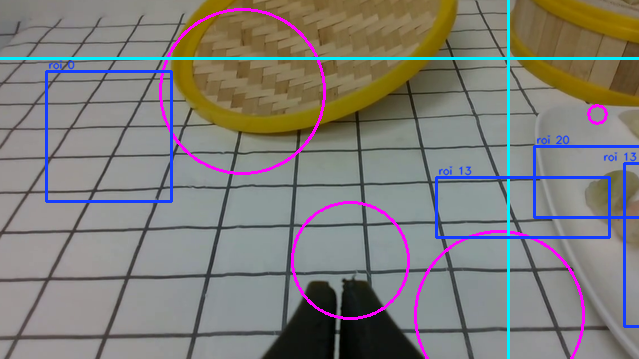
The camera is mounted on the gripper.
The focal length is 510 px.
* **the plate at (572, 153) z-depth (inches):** 14
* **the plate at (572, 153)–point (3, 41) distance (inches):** 23
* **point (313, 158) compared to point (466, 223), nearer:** point (466, 223)
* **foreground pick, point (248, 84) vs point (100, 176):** point (100, 176)
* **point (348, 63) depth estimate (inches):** 17
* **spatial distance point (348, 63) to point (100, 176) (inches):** 9
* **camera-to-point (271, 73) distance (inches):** 18
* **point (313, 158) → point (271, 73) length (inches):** 5
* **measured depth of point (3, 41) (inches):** 22
